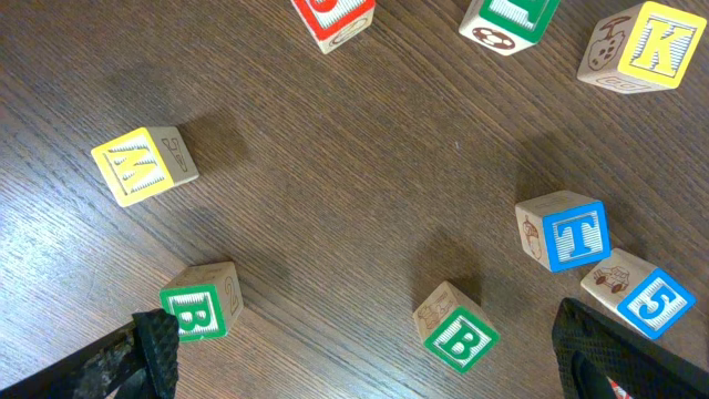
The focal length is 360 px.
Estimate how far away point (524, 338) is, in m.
0.22
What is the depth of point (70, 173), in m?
0.20
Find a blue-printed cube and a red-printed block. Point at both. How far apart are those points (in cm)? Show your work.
Blue-printed cube: pixel (562, 222), depth ≈ 17.4 cm
Red-printed block: pixel (338, 18), depth ≈ 15.6 cm
Offset in the image plane ≈ 14.1 cm
Depth offset = 17.4 − 15.6 = 1.8 cm
Total distance = √(offset in the image plane² + depth offset²) = √(14.1² + 1.8²) = 14.2 cm
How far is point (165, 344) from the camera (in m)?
0.08
